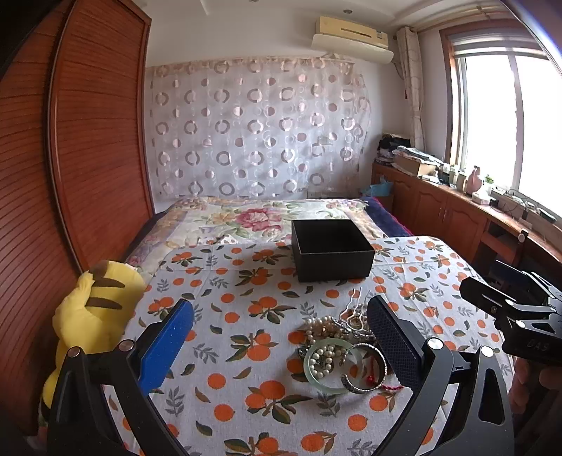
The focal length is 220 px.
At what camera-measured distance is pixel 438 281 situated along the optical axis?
13.18 inches

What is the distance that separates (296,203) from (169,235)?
0.86 m

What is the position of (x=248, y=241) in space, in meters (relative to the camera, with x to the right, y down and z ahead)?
(-0.151, 0.014, 1.024)

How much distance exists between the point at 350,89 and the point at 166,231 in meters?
2.14

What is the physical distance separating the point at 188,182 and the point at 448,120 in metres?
2.68

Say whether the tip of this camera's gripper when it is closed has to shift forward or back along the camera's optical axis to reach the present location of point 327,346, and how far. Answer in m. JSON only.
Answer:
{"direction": "forward", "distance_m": 0.101}

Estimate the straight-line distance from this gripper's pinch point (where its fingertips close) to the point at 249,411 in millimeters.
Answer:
149

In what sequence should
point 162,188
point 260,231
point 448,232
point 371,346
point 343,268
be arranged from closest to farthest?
point 371,346 → point 343,268 → point 260,231 → point 448,232 → point 162,188

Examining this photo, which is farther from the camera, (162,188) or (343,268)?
(162,188)

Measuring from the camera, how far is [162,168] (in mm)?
1934

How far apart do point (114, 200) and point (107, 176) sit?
124mm

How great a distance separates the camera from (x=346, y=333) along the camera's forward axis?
23.9 cm

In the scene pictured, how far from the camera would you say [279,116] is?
73.54 inches

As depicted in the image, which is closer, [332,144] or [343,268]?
[343,268]

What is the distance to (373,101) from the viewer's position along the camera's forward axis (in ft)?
6.03

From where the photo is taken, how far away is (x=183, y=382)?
18.8cm

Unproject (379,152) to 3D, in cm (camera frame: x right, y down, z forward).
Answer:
(110.0, -96.2, 208.8)

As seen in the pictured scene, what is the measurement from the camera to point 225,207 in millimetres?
1397

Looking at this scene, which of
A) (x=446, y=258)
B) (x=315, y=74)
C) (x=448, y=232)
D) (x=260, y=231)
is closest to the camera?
(x=446, y=258)

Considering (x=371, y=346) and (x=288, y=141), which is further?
(x=288, y=141)

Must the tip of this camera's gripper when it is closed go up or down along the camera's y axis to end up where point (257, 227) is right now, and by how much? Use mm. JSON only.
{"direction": "up", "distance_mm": 98}

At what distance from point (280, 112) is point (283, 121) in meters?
0.10

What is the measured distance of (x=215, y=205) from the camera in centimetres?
139.0

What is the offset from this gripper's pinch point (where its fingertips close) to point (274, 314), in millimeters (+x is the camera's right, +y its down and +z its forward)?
(-8, 72, 161)

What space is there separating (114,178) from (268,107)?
1572 mm

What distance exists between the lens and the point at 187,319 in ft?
0.33

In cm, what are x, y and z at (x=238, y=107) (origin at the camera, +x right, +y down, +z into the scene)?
(-40.5, -126.3, 177.4)
